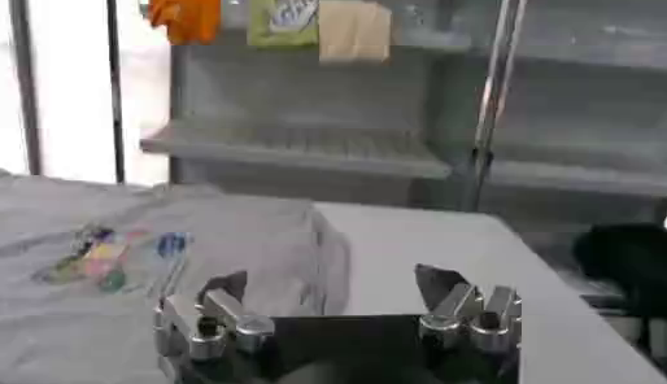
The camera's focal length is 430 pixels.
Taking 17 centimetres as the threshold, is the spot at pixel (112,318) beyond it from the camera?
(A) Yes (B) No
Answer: (A)
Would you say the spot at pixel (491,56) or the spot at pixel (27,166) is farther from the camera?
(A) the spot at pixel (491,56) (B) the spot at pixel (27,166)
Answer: (B)
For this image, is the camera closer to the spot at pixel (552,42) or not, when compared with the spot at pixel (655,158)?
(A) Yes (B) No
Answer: (A)
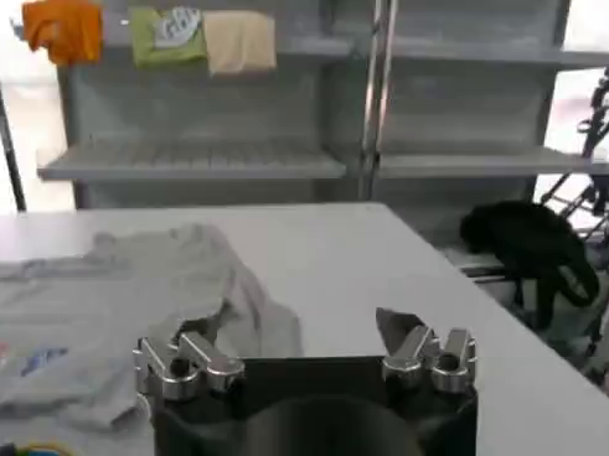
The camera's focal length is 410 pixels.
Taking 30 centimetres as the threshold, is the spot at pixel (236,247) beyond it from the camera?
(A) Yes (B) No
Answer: (A)
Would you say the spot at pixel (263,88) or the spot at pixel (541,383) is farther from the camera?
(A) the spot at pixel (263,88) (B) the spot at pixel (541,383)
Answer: (A)
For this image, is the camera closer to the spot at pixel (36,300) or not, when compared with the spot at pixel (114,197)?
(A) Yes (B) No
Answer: (A)
